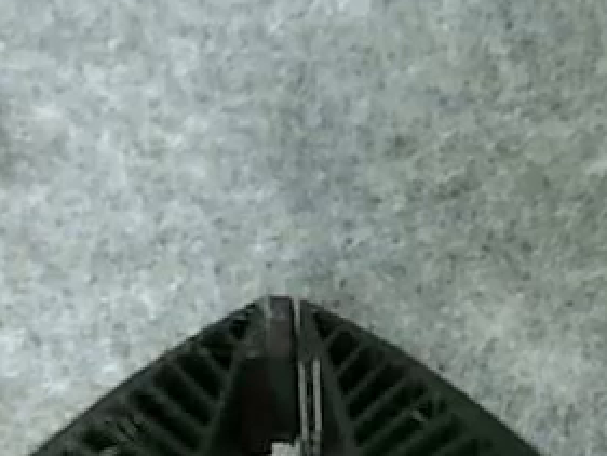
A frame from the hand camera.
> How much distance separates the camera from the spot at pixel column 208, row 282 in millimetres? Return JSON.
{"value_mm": 133}
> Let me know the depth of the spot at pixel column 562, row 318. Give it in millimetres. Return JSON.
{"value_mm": 134}
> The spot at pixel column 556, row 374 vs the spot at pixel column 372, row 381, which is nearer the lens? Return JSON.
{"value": "spot at pixel column 372, row 381"}
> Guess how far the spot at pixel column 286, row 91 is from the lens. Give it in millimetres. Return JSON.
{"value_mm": 125}
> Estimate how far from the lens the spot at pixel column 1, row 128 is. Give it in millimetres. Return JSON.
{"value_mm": 127}
